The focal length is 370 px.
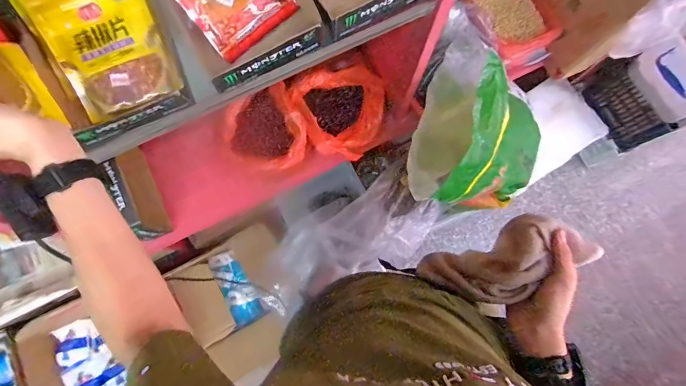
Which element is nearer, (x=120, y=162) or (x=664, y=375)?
(x=120, y=162)

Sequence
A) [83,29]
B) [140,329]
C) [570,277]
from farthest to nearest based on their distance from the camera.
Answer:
[83,29], [570,277], [140,329]

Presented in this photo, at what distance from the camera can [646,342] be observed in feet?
4.182

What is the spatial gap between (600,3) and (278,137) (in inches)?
30.92

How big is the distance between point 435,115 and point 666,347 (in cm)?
115.3

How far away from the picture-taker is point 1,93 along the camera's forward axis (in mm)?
428

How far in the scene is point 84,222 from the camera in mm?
362

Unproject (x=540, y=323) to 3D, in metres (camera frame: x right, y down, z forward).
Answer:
(0.230, 0.152, 0.430)

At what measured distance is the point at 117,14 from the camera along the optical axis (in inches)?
20.09

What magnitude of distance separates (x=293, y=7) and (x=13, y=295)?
0.973m

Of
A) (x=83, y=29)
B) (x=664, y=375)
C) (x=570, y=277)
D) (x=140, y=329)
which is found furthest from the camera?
(x=664, y=375)

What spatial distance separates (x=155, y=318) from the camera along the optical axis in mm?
366

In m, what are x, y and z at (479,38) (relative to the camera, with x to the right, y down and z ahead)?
(0.343, -0.388, 0.926)

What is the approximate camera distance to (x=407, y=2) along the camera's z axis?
0.573 m

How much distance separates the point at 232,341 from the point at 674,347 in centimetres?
149.5

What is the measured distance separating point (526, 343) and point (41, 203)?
542 mm

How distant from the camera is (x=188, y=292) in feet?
3.910

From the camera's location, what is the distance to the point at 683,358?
1.206 meters

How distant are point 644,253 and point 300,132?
1336mm

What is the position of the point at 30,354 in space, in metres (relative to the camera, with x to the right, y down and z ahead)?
(-0.884, 0.458, 1.044)

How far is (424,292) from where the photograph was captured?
46.7 centimetres

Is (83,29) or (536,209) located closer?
(83,29)

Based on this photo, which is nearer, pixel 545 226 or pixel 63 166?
pixel 63 166
